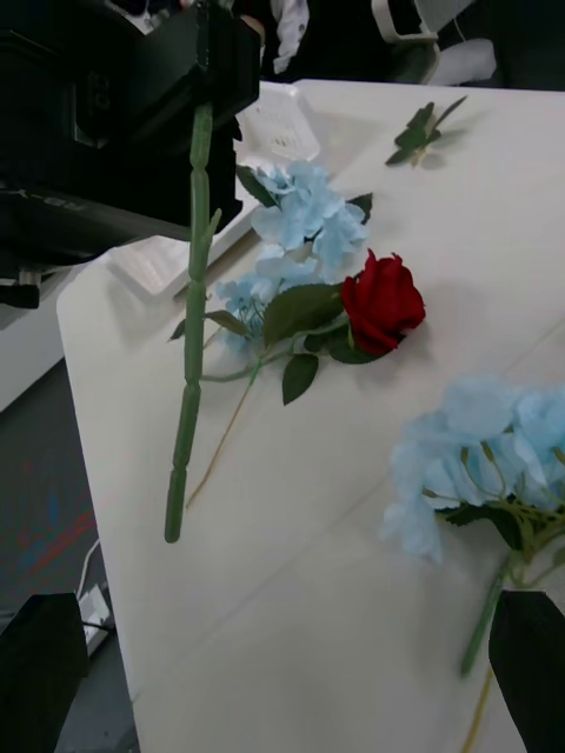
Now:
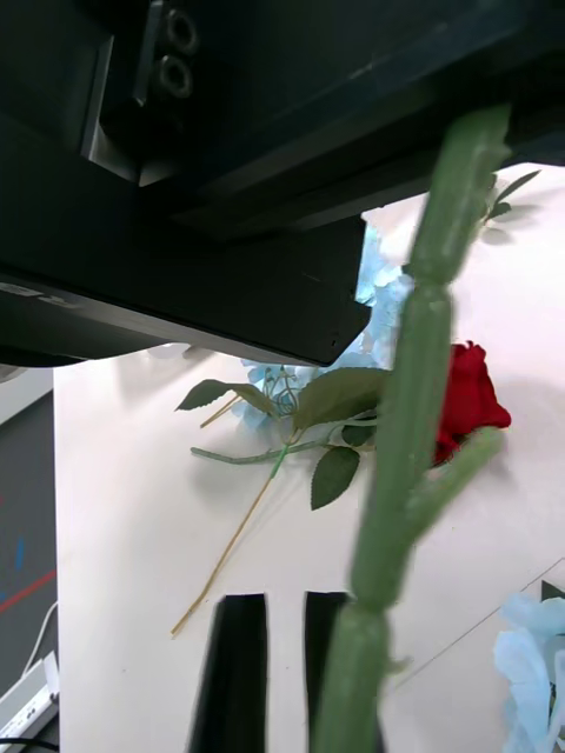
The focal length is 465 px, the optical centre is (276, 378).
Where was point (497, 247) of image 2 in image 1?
[432, 171]
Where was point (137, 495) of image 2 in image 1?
[146, 419]
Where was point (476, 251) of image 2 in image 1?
[414, 175]
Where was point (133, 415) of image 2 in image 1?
[135, 357]
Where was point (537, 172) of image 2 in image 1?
[468, 96]
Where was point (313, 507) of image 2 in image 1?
[285, 403]
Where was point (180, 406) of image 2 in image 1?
[172, 337]
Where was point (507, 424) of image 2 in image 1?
[423, 315]
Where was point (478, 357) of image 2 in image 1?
[397, 264]
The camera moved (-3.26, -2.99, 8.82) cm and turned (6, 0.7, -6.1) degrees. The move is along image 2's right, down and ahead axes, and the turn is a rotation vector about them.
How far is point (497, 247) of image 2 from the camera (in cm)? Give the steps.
In image 1: (432, 171)
Lens distortion: small
Without the rotation = (432, 171) rotated by (-6, -0.7, 6.1) degrees = (438, 244)
Disparity in x = 438 − 497 = -59 px
Pixels from centre = 438 − 276 = 162 px
Depth = (focal length × move right − pixels from centre × move ahead) ÷ disparity = (465 × (-3.26) − 162 × 8.82) ÷ (-59) = (-1515.9 − 1428.84) ÷ (-59) = -2944.74 ÷ (-59) = 49.9 cm
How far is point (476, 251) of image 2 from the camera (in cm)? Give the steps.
In image 1: (414, 175)
Lens distortion: small
Without the rotation = (414, 175) rotated by (-6, -0.7, 6.1) degrees = (420, 246)
Disparity in x = 420 − 476 = -56 px
Pixels from centre = 420 − 276 = 144 px
Depth = (focal length × move right − pixels from centre × move ahead) ÷ disparity = (465 × (-3.26) − 144 × 8.82) ÷ (-56) = (-1515.9 − 1270.08) ÷ (-56) = -2785.98 ÷ (-56) = 49.7 cm
